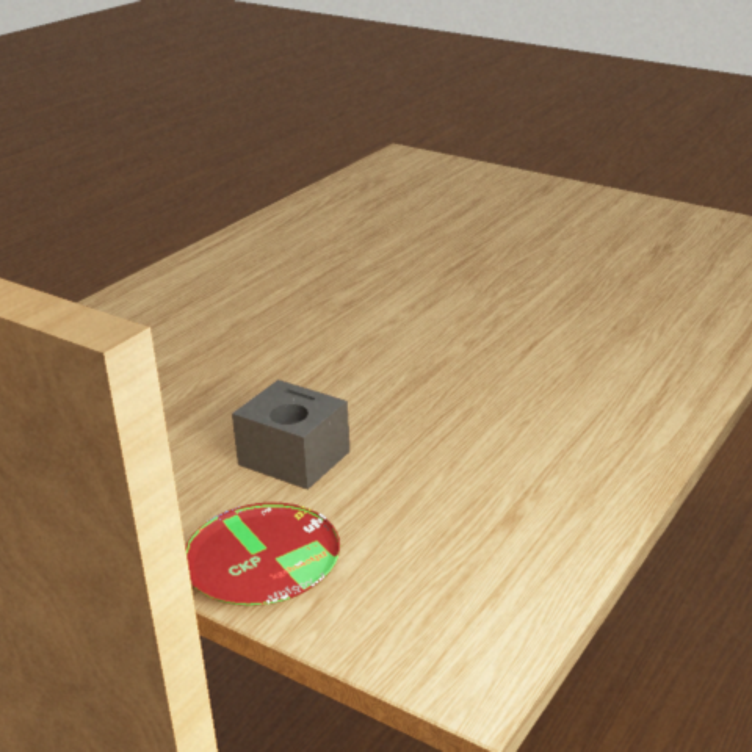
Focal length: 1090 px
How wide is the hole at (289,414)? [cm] 3.9
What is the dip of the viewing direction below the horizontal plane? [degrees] 31
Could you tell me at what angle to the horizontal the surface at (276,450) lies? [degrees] 90
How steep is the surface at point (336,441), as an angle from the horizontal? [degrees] 90
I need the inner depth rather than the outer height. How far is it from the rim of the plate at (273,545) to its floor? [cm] 0.8
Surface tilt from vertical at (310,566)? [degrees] 90
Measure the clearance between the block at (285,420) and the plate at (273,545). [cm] 3.7
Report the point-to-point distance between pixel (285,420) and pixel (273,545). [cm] 15.7
